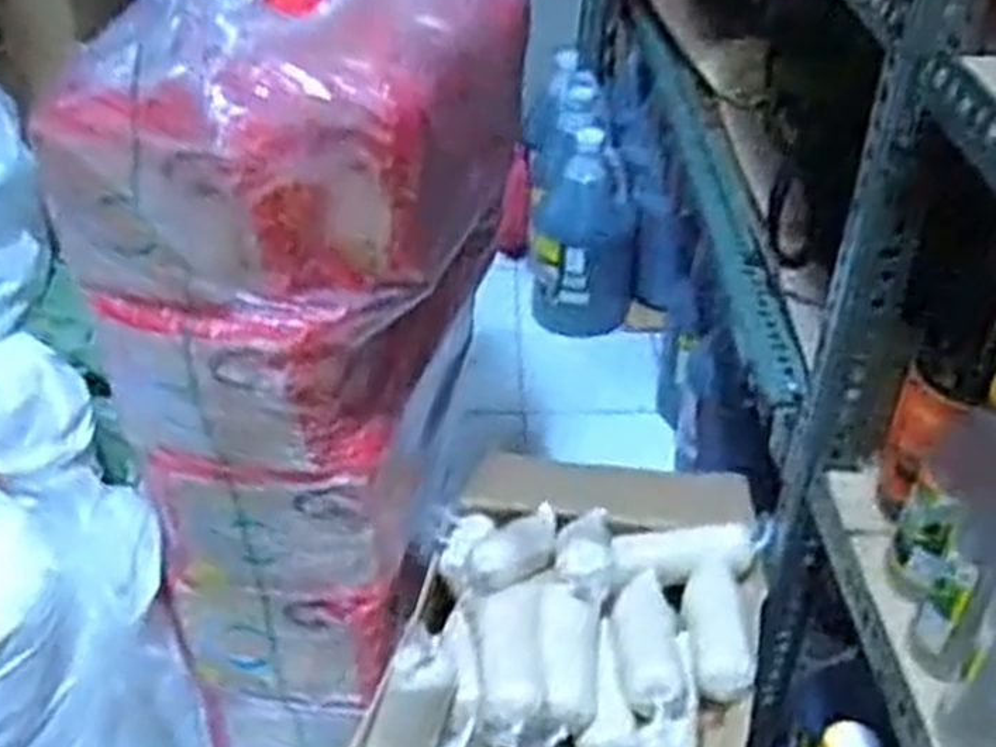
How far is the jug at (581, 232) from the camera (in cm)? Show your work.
Opposite edges: (583, 128), (581, 338)
Real size ~ 30.7 cm
Size in the image = sqrt((583 - 581)**2 + (338 - 128)**2) = 210 px
Focal length ~ 1120 px
Depth = focal length * real size / size in the image = 1120 * 30.7 / 210 = 163.7 cm
